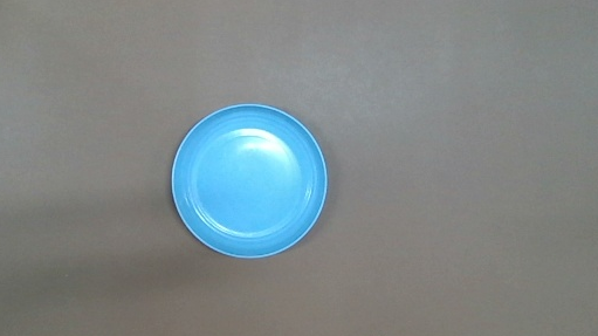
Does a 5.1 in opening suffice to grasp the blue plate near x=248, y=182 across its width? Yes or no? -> No.
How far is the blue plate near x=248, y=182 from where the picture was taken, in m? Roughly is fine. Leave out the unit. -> 0.60
